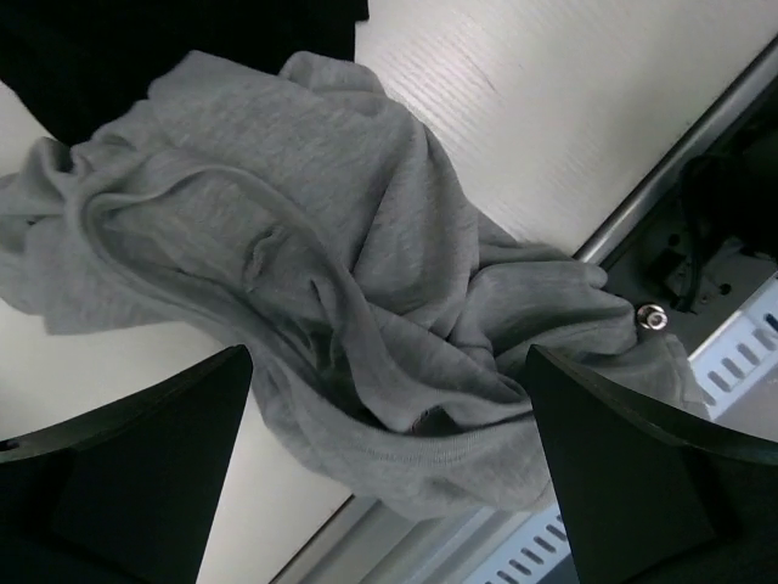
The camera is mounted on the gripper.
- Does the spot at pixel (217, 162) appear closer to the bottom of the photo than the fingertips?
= no
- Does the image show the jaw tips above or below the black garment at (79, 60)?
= below
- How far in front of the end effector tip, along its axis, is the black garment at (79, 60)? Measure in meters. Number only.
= 0.124
